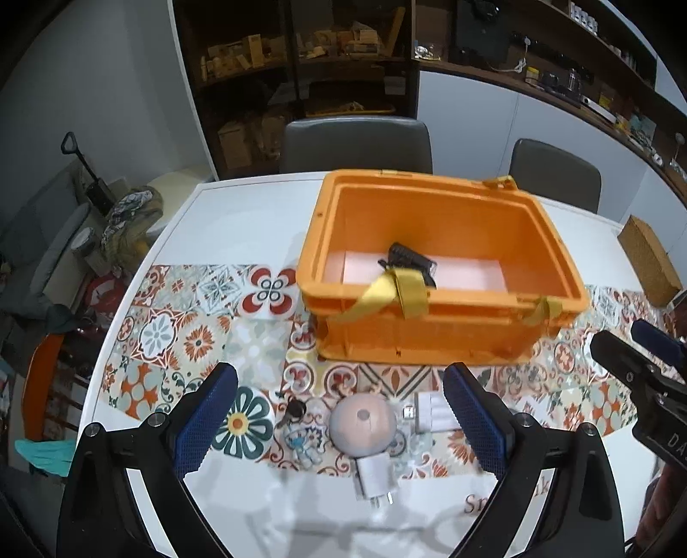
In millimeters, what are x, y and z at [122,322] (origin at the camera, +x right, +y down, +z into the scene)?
(-407, 56, 367)

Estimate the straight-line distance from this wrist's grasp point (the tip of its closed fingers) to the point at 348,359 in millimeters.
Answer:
181

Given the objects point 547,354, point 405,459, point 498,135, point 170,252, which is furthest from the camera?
point 498,135

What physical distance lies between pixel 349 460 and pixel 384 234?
11.80 inches

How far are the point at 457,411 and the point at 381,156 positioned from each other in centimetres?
62.7

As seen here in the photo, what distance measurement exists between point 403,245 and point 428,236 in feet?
0.13

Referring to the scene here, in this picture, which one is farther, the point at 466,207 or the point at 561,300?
the point at 466,207

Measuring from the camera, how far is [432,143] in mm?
819

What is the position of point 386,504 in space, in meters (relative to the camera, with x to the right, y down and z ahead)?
(0.050, 0.230, 0.215)

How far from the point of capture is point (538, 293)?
263mm

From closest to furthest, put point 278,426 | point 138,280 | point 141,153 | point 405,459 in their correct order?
1. point 405,459
2. point 278,426
3. point 138,280
4. point 141,153

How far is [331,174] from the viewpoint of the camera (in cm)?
30.9

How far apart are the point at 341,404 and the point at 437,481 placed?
5.78 inches

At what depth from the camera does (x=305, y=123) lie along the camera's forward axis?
0.55 m

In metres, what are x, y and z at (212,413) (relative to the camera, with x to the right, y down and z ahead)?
(-0.048, 0.045, 0.083)

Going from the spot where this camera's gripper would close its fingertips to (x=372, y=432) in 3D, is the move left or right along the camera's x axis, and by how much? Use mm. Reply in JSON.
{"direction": "right", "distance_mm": 33}

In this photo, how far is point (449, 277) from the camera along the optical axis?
1.214 ft

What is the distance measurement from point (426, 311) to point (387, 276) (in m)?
0.04

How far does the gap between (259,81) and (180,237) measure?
3.991 feet

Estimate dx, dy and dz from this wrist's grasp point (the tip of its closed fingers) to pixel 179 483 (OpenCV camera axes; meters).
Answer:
(-0.041, 0.014, -0.086)

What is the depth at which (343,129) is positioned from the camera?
1.817 ft

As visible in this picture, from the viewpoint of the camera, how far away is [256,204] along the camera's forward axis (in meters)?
0.53

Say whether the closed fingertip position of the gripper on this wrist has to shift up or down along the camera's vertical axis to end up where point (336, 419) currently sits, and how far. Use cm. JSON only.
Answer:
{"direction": "down", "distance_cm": 9.8}

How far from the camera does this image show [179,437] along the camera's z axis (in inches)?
2.38

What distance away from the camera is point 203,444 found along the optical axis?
73 mm

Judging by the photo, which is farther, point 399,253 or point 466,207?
point 399,253

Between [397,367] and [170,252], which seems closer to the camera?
[397,367]
